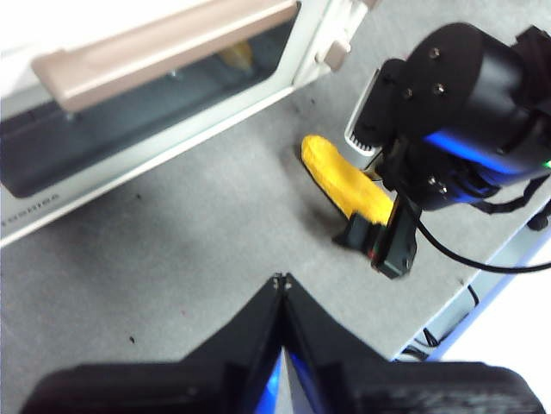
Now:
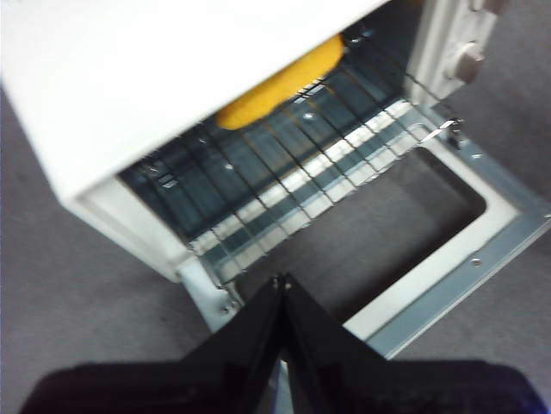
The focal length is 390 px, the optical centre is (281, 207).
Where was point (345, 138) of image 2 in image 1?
[212, 106]
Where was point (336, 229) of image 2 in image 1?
[193, 204]
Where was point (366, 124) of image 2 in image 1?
[235, 95]
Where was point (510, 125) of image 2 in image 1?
hidden
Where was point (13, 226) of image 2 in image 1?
out of view
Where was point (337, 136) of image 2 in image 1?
[203, 103]
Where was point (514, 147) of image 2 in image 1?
hidden
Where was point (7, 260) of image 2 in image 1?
out of view
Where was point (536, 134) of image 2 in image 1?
hidden
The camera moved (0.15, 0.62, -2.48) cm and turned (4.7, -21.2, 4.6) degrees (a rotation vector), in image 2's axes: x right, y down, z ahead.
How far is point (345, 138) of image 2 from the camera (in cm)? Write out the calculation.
Match in image 1: (212, 106)
Lens distortion: small
Without the rotation = (212, 106) rotated by (-4.7, 21.2, -4.6) degrees = (351, 140)
Shift in x = 351 − 345 = 6 px, too small to triangulate
Estimated depth ≈ 36.5 cm
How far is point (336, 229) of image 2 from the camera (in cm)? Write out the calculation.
Match in image 1: (193, 204)
Lens distortion: small
Without the rotation = (193, 204) rotated by (-4.7, 21.2, -4.6) degrees = (340, 237)
Shift in y = 237 − 229 = 8 px, too small to triangulate
Estimated depth ≈ 39.4 cm
